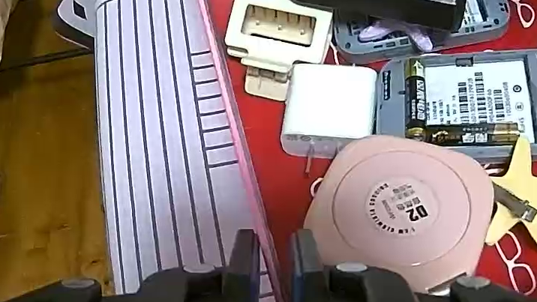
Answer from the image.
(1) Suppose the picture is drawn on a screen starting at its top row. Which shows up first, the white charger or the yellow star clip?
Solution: The white charger
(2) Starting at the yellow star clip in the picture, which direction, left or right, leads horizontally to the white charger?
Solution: Left
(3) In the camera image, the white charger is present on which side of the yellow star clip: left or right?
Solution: Left
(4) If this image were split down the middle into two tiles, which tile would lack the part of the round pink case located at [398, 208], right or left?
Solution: Left
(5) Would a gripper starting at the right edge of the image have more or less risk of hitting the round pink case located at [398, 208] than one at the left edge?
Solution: More
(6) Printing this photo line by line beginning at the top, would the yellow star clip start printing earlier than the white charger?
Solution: No
